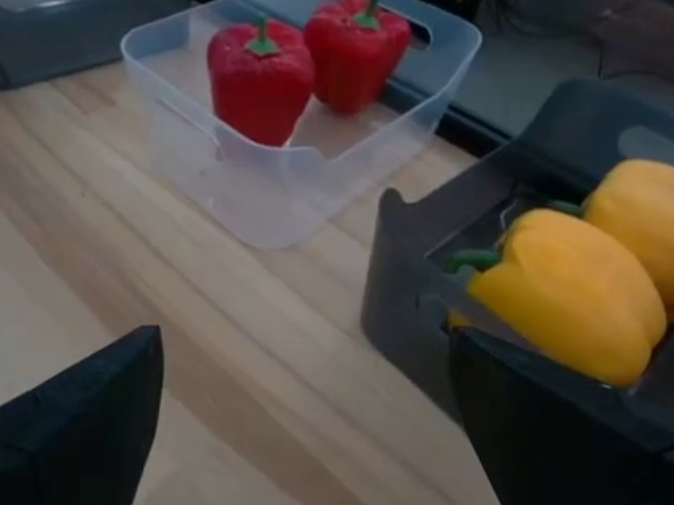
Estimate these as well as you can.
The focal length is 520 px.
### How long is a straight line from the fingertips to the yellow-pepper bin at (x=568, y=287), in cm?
Approximately 14.9 cm

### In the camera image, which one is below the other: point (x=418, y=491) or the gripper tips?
Point (x=418, y=491)

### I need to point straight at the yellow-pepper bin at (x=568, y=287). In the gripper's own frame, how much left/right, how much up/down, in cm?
Right: 11.1 cm, then down: 2.8 cm

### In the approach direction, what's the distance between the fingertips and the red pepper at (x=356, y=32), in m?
Approximately 0.269 m

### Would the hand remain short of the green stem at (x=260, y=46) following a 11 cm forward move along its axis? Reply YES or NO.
YES

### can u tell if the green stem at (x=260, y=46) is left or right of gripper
Left

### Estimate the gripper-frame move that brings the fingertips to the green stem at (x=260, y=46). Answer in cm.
Left: 1.3 cm, then up: 6.5 cm, then forward: 24.0 cm

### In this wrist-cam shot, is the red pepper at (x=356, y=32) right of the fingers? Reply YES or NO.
YES

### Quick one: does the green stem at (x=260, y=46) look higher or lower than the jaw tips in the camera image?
Higher

